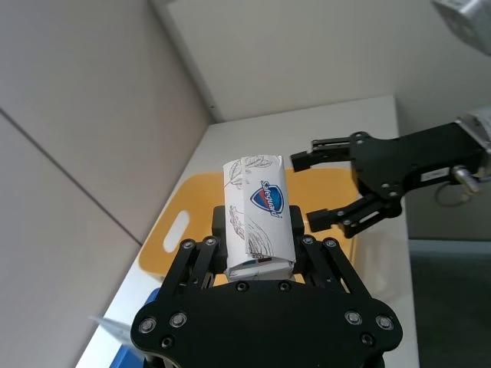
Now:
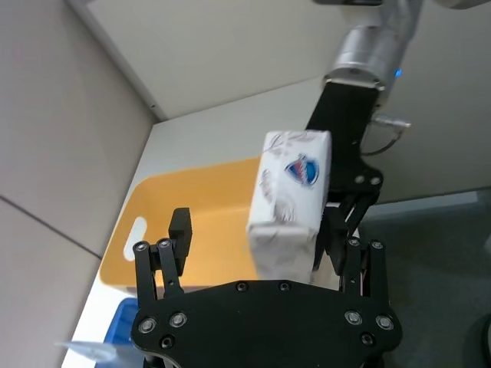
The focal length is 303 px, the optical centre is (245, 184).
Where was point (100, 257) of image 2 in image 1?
[141, 244]
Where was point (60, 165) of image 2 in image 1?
[119, 151]
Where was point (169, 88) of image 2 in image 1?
[230, 91]
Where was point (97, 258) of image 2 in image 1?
[138, 245]
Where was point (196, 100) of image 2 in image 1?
[254, 105]
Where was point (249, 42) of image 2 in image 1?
[316, 53]
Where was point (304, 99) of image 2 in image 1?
[366, 116]
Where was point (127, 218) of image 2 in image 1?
[171, 210]
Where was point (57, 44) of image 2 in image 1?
[135, 40]
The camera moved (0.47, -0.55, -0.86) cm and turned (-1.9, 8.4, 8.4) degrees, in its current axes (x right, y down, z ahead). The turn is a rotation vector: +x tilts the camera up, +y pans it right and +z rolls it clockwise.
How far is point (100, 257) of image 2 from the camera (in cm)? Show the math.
Match in image 1: (141, 244)
Lens distortion: small
With the camera's turn undone = (141, 244) rotated by (1.9, -8.4, -8.4) degrees = (99, 256)
Disparity in x = 99 - 100 = -1 px, too small to triangulate
Depth: about 64.8 cm
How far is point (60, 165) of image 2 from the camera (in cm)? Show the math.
Match in image 1: (119, 151)
Lens distortion: small
With the camera's turn undone = (119, 151) rotated by (1.9, -8.4, -8.4) degrees = (58, 162)
Disparity in y = 162 - 165 = -3 px, too small to triangulate
Depth: about 58.1 cm
